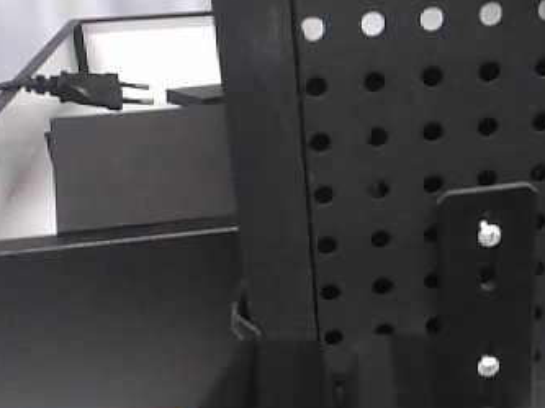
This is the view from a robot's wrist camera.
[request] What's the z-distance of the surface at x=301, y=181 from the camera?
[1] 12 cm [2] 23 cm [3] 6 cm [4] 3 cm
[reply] [2]
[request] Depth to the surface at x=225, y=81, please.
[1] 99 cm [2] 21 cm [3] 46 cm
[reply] [2]
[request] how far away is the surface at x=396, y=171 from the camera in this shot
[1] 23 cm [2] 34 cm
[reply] [1]
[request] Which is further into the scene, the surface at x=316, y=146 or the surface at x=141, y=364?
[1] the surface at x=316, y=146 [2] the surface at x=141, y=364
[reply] [2]
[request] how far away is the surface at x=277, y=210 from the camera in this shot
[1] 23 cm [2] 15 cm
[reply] [1]
